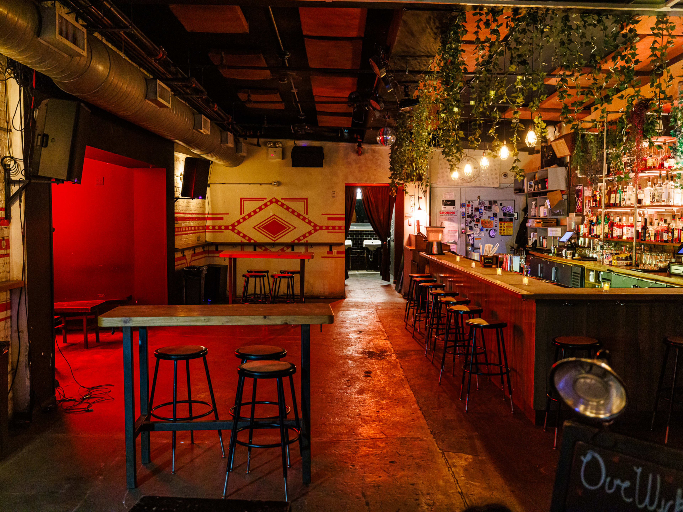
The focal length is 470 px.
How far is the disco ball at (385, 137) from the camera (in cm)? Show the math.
Opposite edges: (386, 126), (386, 146)
True span ≈ 25.0 cm
Apparent span = 146 − 126 = 20 px
Distance = focal length × true span ÷ apparent span = 470 × 25.0 ÷ 20 = 587.5 cm
